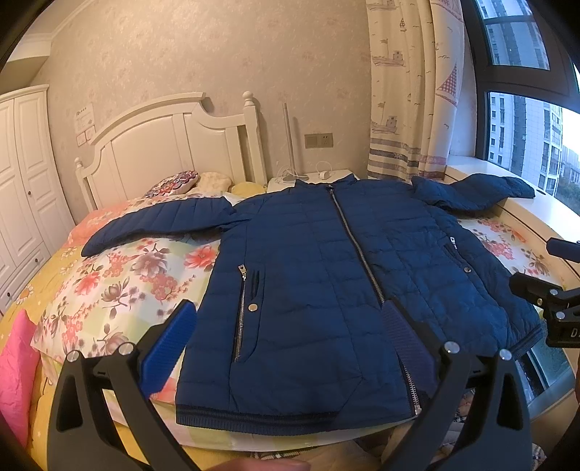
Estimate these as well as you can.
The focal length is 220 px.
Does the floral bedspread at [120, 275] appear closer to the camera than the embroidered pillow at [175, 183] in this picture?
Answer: yes
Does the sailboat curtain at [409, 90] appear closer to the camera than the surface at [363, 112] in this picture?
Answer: yes
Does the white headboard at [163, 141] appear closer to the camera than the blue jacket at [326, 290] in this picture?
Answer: no
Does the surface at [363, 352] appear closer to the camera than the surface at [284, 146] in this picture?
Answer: yes
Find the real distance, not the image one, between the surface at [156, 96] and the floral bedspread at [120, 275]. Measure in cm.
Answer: 131.6
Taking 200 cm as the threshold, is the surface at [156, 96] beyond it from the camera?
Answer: no
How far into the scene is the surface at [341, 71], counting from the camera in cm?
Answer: 103.3
